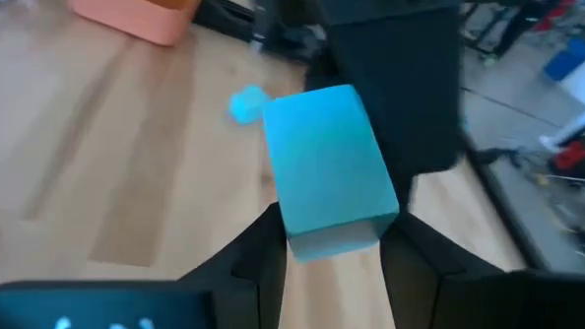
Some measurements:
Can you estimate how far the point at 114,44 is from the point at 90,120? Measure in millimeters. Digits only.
145
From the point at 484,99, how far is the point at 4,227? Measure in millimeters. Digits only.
3529
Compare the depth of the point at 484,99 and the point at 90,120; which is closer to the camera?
point at 90,120
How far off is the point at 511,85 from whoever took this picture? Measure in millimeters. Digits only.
3384
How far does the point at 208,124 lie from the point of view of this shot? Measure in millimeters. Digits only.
386
